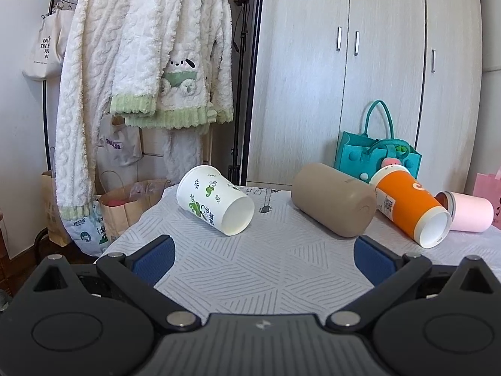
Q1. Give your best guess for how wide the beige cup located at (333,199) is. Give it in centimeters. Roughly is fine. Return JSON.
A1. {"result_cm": 7}

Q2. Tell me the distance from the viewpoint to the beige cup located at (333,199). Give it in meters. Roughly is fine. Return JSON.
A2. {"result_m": 0.34}

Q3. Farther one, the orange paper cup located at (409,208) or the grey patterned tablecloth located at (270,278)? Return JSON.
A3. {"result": "orange paper cup"}

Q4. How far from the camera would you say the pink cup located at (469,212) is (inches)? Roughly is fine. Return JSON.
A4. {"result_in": 14}

